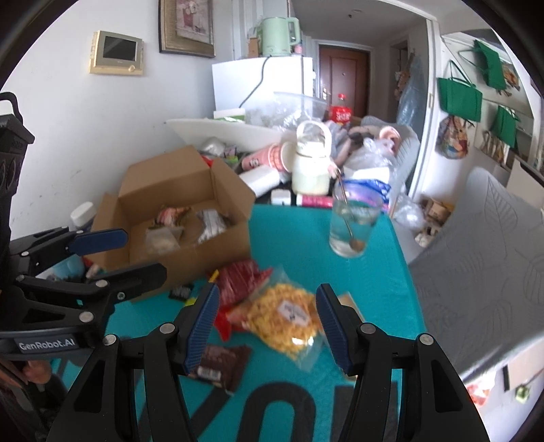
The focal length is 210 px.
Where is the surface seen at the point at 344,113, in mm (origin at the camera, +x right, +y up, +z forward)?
(312, 484, 715)

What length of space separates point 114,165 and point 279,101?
0.57 m

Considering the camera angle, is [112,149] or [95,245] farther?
[112,149]

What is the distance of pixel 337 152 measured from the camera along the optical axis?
1.943 feet

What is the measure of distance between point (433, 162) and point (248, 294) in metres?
2.05

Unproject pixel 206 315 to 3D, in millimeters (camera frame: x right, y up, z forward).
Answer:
(-29, -40, 93)

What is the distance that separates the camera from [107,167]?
47.6 centimetres

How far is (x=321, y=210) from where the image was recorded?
466mm

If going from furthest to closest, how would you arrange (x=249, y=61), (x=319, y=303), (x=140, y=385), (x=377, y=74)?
1. (x=377, y=74)
2. (x=249, y=61)
3. (x=140, y=385)
4. (x=319, y=303)

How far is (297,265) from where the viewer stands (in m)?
0.35

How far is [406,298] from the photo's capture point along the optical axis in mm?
272

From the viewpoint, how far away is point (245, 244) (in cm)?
33.3

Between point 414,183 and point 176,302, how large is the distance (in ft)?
6.92

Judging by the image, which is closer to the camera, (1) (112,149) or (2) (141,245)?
(2) (141,245)

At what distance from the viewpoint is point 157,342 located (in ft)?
0.21

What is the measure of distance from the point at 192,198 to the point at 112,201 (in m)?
0.20

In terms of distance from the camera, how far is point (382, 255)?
13.81 inches
